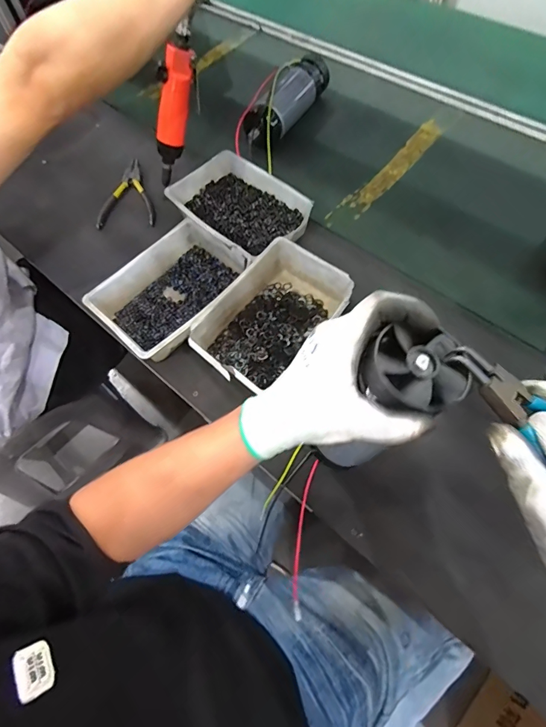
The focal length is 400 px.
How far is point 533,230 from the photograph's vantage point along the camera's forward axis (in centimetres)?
62.1

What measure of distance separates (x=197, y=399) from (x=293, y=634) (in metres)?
0.333

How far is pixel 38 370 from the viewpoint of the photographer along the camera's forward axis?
73.4 centimetres

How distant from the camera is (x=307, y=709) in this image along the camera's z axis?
1.498 feet

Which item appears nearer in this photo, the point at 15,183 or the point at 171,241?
the point at 171,241

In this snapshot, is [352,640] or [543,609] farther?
[352,640]

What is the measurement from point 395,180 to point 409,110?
0.228 metres

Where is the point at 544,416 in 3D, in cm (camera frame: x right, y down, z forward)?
(16.9, 3.3, 24.8)

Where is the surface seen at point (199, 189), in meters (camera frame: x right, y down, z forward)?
(-0.123, -0.289, 0.662)

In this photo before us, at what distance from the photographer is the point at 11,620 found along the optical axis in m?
0.253

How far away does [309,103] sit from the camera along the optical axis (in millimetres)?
783

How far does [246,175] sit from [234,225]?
4.07 inches

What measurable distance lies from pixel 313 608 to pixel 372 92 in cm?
96.9

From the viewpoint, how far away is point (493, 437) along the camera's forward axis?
0.241m

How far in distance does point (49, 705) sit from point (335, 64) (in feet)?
3.567

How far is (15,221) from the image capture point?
2.281 feet

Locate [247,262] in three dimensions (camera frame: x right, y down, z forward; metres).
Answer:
(-0.036, -0.143, 0.562)

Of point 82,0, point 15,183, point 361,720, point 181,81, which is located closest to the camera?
point 82,0

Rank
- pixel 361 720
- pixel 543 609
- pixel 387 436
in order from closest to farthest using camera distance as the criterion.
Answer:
pixel 387 436 < pixel 543 609 < pixel 361 720

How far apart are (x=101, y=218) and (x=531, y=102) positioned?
3.094 ft

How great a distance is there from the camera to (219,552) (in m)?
0.575

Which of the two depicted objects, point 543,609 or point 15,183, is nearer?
point 543,609

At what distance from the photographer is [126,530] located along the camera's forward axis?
371mm
